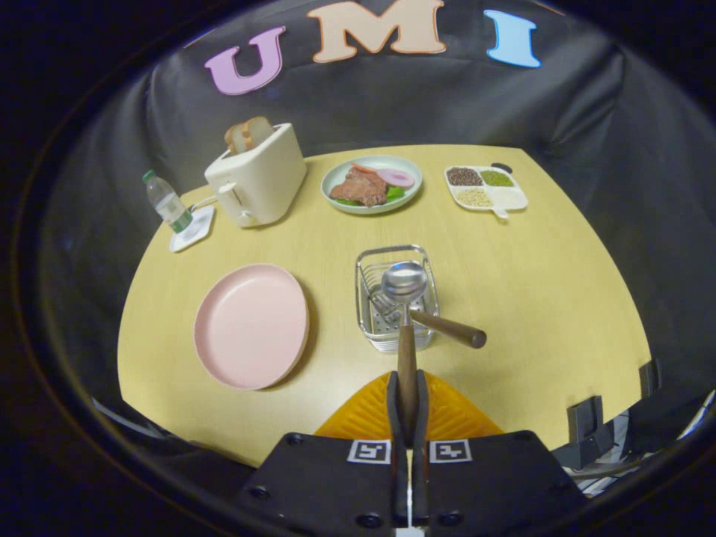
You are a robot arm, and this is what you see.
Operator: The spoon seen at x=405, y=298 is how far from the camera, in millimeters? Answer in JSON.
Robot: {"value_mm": 219}
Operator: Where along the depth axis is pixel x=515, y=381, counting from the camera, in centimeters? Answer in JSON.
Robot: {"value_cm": 23.0}
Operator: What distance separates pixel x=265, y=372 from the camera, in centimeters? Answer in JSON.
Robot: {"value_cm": 29.3}
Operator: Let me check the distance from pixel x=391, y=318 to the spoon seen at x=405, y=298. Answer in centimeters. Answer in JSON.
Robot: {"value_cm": 10.5}
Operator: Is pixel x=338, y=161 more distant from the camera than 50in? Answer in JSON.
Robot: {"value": false}
